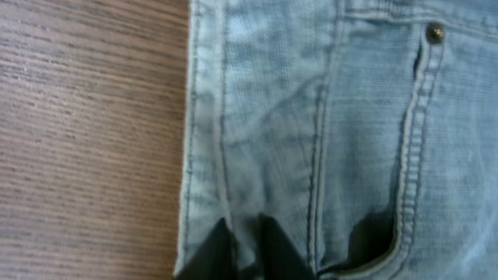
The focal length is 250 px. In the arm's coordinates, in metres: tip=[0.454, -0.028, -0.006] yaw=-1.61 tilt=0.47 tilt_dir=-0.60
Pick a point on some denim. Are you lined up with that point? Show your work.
Denim: at (341, 123)
Going straight down, the gripper lands at: (247, 229)
Gap right in the image ≈ 0.043 m
Gap up in the image ≈ 0.041 m
Image right, in the arm's axes = (cos(yaw), sin(yaw)) = (cos(-1.61), sin(-1.61)) = (-0.039, -0.999)
Image up, in the arm's axes = (-sin(yaw), cos(yaw)) = (0.999, -0.039)
Move = gap right · image right + gap up · image up = 0.043 · (-0.039, -0.999) + 0.041 · (0.999, -0.039) = (0.039, -0.045) m
Goal = tip + move = (0.454, -0.028) + (0.039, -0.045) = (0.493, -0.073) m
Length of the move = √(0.039² + (-0.045)²) = 0.060 m
Lined up (within 0.02 m)? 0.060 ≥ 0.02, so no
